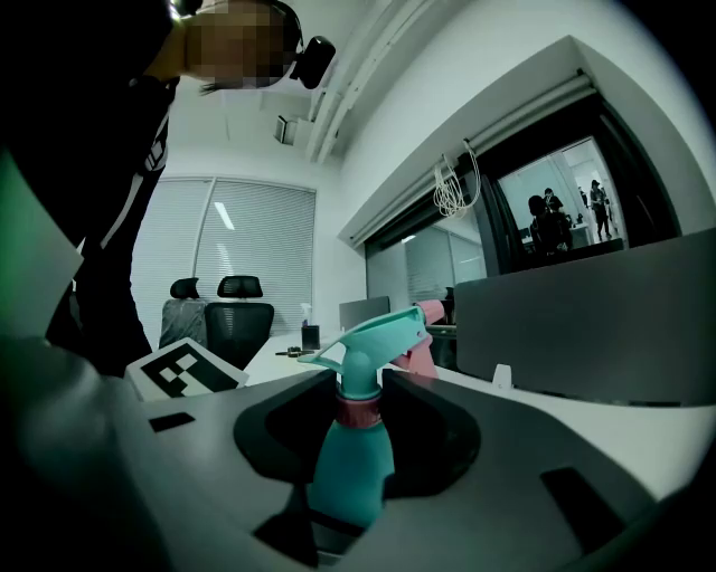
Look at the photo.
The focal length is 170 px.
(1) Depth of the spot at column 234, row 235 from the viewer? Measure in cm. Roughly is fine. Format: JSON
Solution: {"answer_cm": 138}
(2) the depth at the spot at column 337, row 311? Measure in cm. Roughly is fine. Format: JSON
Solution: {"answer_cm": 173}
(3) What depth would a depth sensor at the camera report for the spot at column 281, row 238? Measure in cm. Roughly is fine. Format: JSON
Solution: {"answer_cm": 158}
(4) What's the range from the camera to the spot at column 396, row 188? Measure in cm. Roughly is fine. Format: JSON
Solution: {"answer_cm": 103}
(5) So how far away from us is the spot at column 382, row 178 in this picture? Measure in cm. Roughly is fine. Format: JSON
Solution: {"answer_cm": 101}
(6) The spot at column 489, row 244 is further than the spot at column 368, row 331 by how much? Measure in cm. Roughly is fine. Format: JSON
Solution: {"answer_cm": 53}
